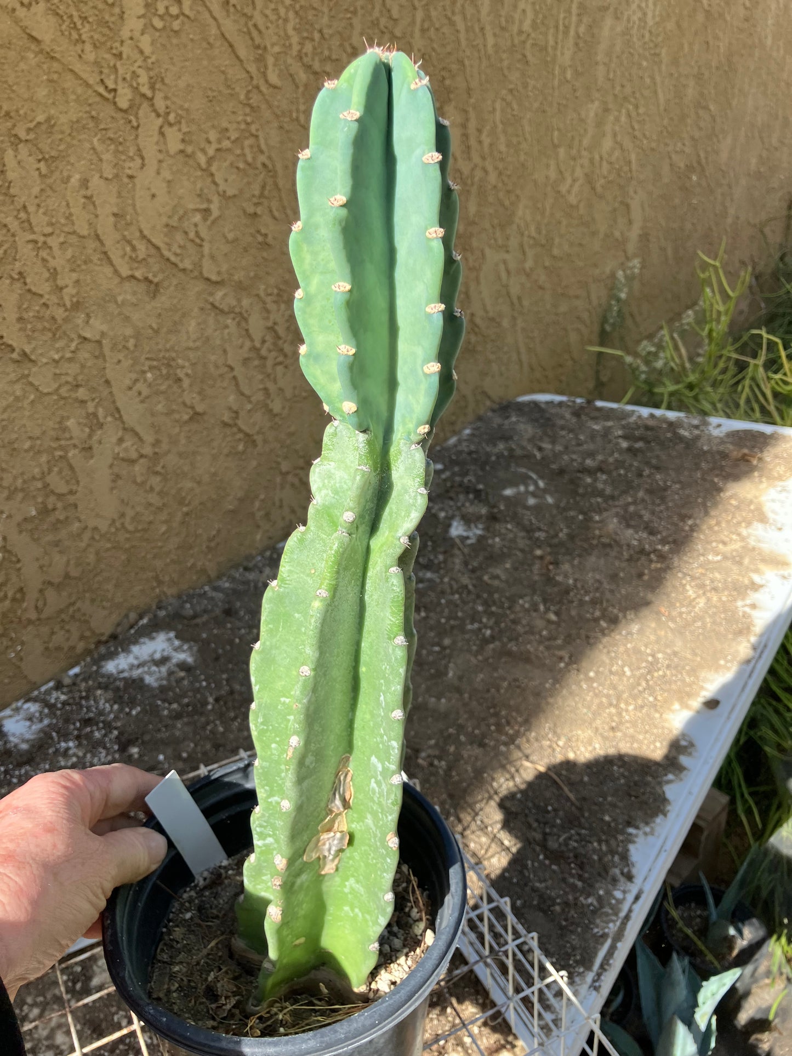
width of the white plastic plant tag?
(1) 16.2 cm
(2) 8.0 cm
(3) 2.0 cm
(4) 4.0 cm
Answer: (3)
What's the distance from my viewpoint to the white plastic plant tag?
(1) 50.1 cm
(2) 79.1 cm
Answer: (1)
